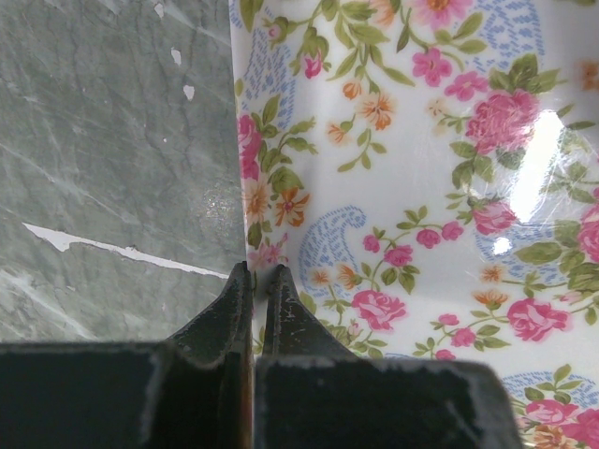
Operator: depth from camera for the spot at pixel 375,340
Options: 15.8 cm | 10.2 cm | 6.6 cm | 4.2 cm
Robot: 15.8 cm
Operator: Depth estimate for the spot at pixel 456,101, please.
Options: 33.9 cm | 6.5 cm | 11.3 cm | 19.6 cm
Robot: 11.3 cm
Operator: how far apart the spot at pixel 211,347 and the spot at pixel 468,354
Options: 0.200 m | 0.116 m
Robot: 0.116 m
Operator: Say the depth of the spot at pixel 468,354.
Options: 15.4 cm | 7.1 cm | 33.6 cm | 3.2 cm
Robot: 15.4 cm
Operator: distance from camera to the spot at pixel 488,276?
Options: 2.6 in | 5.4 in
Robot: 5.4 in
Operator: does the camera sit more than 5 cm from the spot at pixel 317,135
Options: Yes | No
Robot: Yes
